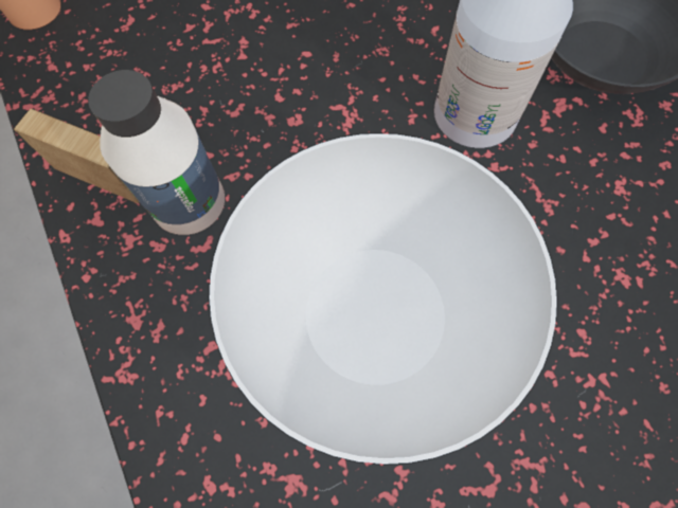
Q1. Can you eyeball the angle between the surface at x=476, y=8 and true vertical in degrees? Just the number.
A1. 31

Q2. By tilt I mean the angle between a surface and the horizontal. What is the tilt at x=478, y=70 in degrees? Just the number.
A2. 90

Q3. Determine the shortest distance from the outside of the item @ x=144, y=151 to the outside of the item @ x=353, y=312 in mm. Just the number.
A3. 42

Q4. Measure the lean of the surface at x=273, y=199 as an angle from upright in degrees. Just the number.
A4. 16

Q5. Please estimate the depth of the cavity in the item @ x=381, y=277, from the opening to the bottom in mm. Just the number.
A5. 65

